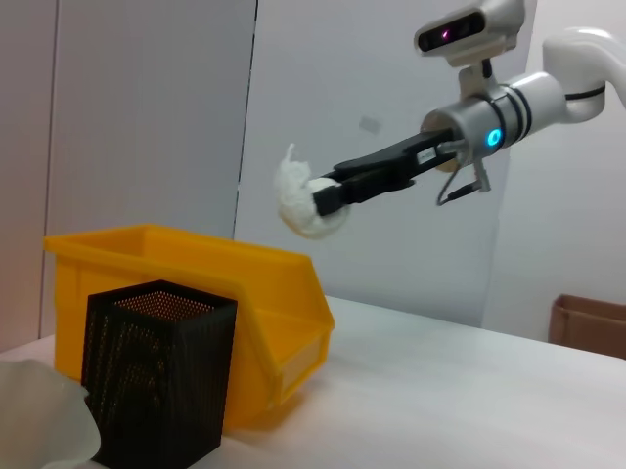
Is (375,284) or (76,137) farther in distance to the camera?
(375,284)

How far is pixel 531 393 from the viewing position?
24.28 inches

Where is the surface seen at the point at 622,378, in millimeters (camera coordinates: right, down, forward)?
(364, 163, 694)

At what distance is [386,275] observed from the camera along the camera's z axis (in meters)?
0.900

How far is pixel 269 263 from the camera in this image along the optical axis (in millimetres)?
559

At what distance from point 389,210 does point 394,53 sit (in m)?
0.226

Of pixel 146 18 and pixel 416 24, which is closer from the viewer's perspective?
pixel 146 18

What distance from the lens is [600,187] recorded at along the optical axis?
2.645 metres

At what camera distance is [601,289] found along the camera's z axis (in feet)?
8.886

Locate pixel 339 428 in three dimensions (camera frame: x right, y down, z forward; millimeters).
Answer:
(27, 156, 488)

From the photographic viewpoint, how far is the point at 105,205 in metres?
0.654

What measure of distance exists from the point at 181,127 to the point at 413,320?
0.406 m

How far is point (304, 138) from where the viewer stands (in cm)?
90.9

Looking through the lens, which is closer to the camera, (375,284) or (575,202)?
(375,284)

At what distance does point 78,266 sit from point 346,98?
0.520 metres

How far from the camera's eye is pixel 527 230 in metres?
2.745

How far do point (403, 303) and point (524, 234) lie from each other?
80.48 inches

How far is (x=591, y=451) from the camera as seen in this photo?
0.503m

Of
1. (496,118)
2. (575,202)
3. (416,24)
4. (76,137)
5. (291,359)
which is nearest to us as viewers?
(291,359)

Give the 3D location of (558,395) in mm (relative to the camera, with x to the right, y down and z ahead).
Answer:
(259, 163, 619)

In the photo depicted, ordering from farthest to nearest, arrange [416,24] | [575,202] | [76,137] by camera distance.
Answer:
[575,202] > [416,24] > [76,137]

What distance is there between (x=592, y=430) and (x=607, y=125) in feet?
7.842

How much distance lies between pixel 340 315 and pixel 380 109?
0.305m
